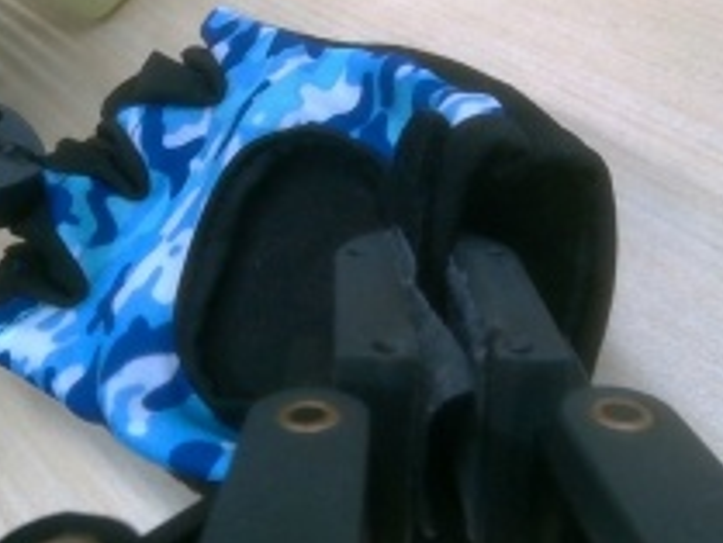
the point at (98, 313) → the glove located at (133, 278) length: 10 millimetres
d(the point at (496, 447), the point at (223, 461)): 41 millimetres
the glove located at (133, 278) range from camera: 128 millimetres
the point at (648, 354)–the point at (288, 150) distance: 69 millimetres
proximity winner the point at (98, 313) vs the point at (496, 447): The point at (496, 447)
